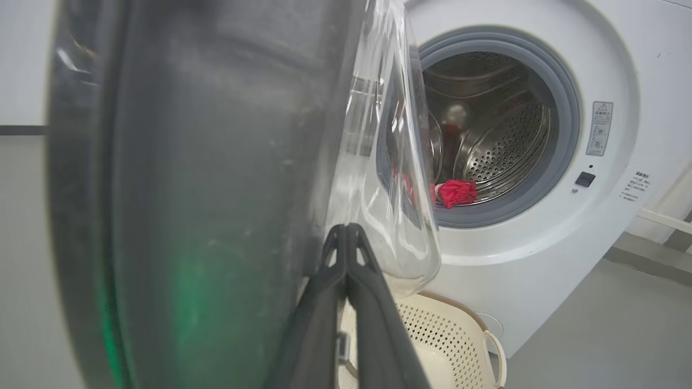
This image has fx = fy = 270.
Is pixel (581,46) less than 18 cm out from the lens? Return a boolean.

False

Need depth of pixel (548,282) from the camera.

Around 0.479 m

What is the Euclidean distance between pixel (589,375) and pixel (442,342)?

Around 0.379 m

